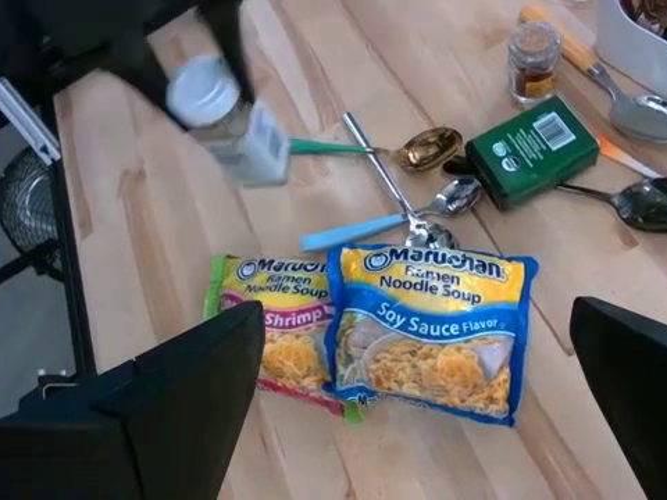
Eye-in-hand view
<question>For the small spice jar @ column 534, row 43 to reach the location of the green box @ column 537, row 150, what distances along the camera's left/right, up/down and forward/back are needed? [centimeters]</question>
<answer>right by 0.0 / down by 8.2 / back by 0.4</answer>
<question>Would a 14 centimetres gap between the fingers be wide enough for the green box @ column 537, row 150? Yes or no?</question>
<answer>Yes</answer>
<question>The bottle @ column 235, row 127 doesn't move. Which way, right or left, does the small spice jar @ column 534, row 43 need to travel in the image to reach it?</question>
<answer>left</answer>
